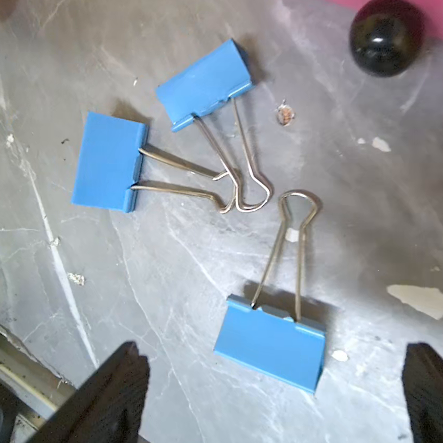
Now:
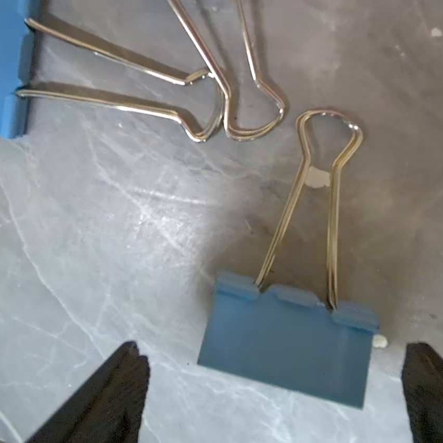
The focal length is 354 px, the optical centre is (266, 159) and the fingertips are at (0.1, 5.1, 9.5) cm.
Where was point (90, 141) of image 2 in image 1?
[166, 214]
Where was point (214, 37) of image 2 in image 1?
[230, 152]
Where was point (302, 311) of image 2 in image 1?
[278, 323]
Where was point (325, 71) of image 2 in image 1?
[295, 168]
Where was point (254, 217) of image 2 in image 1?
[255, 261]
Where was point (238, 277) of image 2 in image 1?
[240, 298]
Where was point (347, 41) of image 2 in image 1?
[307, 149]
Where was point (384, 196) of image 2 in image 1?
[336, 247]
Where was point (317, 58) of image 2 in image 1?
[290, 160]
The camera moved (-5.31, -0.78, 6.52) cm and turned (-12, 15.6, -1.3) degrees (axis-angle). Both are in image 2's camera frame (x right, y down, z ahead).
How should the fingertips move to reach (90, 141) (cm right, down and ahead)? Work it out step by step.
In image 1: (166, 214)
Lens distortion: small
Corrected for the turn = (166, 214) rotated by (12, -15.6, 1.3) degrees = (51, 137)
Parallax in x = 51 - 90 = -39 px
Pixels from centre = 51 - 266 = -215 px
Depth = (focal length × move right - pixels from centre × move ahead) / parallax = (354 × (-5.31) - (-215) × 6.52) / (-39) = (-1879.74 - (-1401.8)) / (-39) = -477.94 / (-39) = 12.3 cm
Right of the camera = (x - centre x) × depth / focal length = (90 - 266) × 12.3 / 354 = -6.1 cm
Down from the camera = (y - centre y) × depth / focal length = (141 - 159) × 12.3 / 354 = -0.6 cm
Offset = (right, down, depth) - fingertips = (-6.1, -0.6, 12.3) - (0.1, 5.1, 9.5) = (-6.2, -5.7, 2.8) cm
Between the fingers? no
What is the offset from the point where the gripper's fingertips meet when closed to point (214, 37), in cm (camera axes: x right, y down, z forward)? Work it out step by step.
In image 1: (230, 152)
Lens distortion: small
Corrected for the turn = (230, 152) rotated by (12, -15.6, 1.3) degrees = (125, 71)
Parallax in x = 125 - 214 = -89 px
Pixels from centre = 125 - 266 = -141 px
Depth = (focal length × move right - pixels from centre × move ahead) / parallax = (354 × (-5.31) - (-141) × 6.52) / (-89) = (-1879.74 - (-919.32)) / (-89) = -960.42 / (-89) = 10.8 cm
Right of the camera ≈ -1.6 cm
Down from the camera ≈ -3.5 cm
Offset = (right, down, depth) - fingertips = (-1.6, -3.5, 10.8) - (0.1, 5.1, 9.5) = (-1.7, -8.6, 1.3) cm
Between the fingers? no
